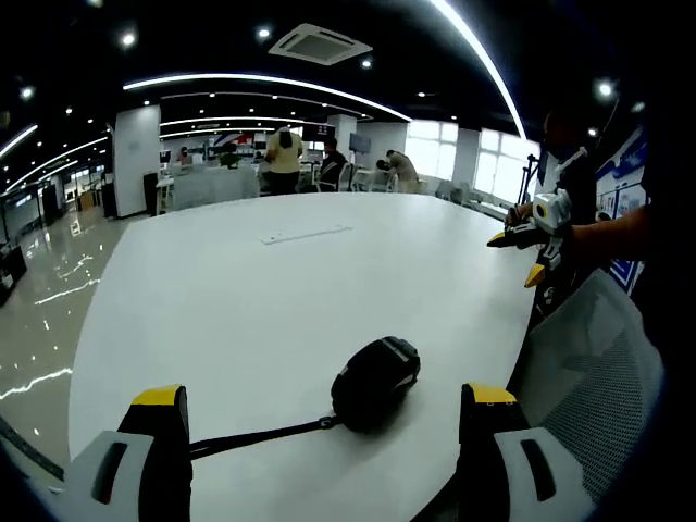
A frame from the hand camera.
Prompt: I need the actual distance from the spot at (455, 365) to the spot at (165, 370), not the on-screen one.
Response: 373 millimeters

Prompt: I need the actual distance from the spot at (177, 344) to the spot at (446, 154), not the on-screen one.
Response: 6428 millimeters

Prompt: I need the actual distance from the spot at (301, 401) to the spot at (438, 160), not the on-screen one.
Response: 6431 millimeters

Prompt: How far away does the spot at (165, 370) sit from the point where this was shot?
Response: 209 millimeters

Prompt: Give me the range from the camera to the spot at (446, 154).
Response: 4880 millimeters

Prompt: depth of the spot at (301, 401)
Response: 213 millimeters

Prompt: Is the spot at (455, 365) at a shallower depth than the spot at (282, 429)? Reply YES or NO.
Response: NO

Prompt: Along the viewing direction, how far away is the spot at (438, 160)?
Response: 5087 millimeters

